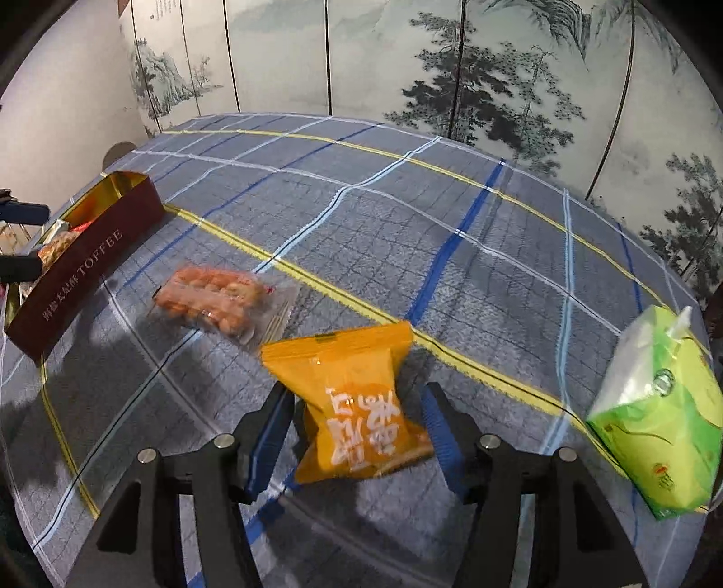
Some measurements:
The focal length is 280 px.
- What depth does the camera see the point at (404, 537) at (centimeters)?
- 9.0 centimeters or so.
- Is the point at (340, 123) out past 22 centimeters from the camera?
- yes
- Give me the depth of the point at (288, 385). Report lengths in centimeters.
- 10.7 centimeters from the camera.
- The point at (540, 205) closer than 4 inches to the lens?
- no
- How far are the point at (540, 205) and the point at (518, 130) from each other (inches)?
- 23.0 inches
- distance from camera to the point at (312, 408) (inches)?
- 4.3 inches.
